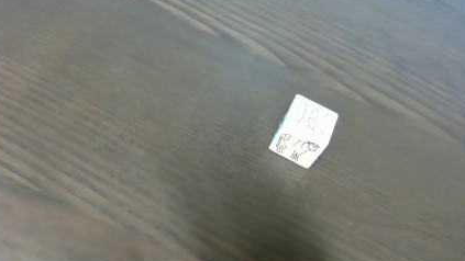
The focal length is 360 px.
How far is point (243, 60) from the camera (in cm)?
28.0
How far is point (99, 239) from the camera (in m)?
0.187
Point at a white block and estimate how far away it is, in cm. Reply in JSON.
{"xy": [306, 128], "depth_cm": 21.8}
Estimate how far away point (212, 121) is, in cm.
24.3
